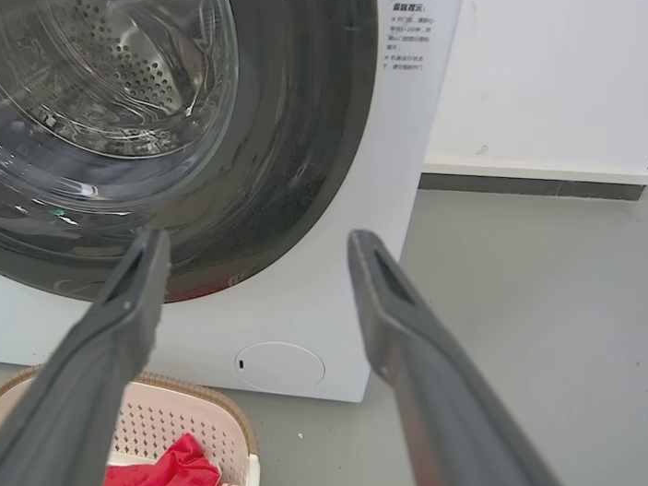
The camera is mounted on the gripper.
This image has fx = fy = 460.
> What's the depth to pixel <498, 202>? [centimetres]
About 111.2 centimetres
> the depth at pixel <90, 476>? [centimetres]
About 6.8 centimetres
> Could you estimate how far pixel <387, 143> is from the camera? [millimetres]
About 384 millimetres
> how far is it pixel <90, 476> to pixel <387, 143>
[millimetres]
About 349 millimetres
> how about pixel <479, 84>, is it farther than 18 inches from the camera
Yes
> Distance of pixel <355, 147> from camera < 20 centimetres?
No
